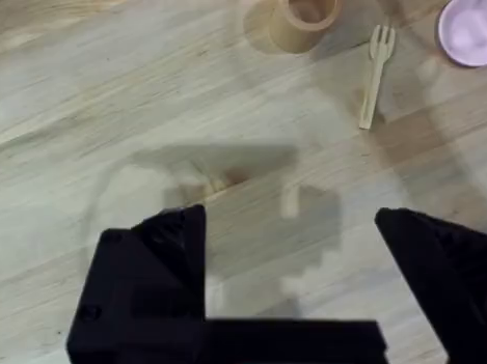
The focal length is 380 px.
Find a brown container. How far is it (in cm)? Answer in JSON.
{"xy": [289, 27], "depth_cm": 36.3}
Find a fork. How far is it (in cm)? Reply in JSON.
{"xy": [383, 36], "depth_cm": 40.8}
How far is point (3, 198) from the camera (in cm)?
40.1
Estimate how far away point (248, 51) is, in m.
0.41
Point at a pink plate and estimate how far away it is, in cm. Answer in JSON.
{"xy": [476, 24], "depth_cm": 40.5}
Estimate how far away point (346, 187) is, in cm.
40.8
